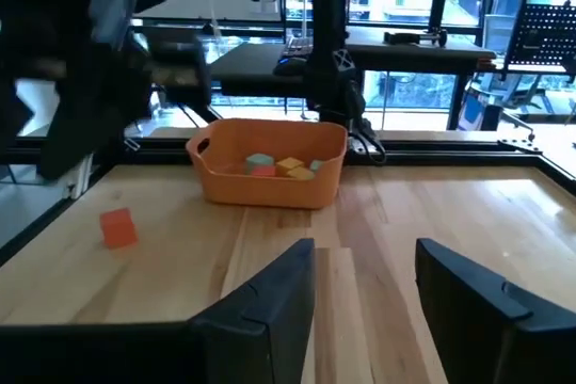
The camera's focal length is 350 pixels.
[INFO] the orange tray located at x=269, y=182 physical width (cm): 19
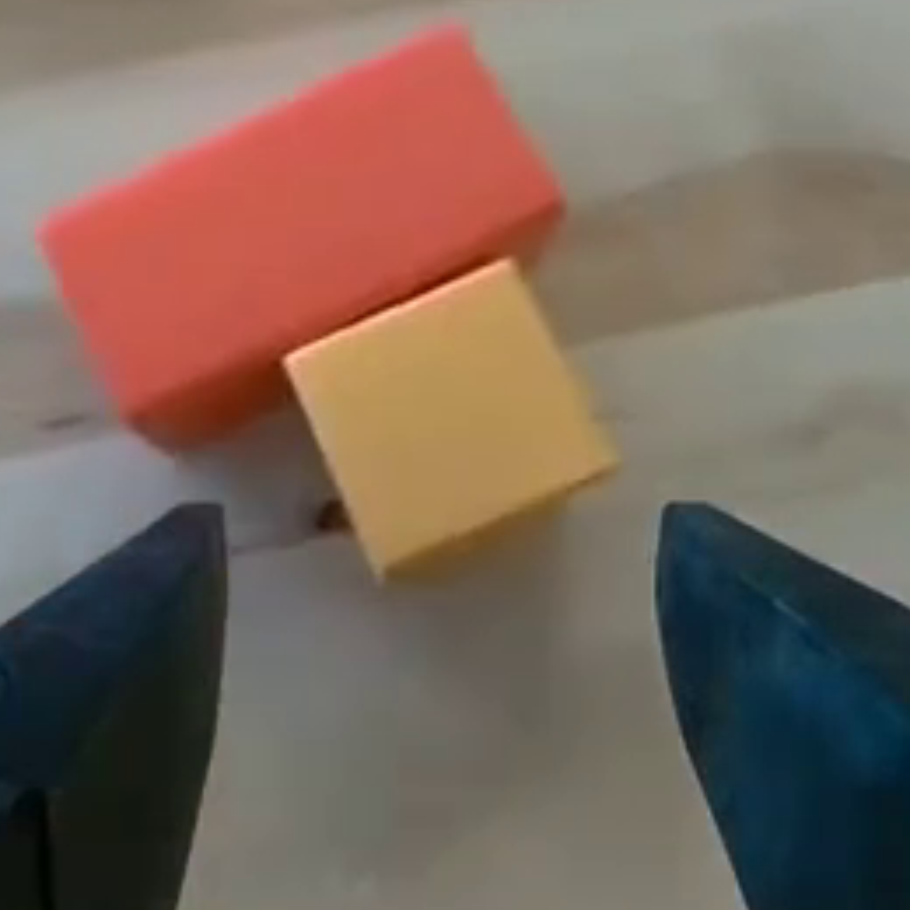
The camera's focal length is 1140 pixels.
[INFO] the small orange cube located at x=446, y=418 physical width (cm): 3
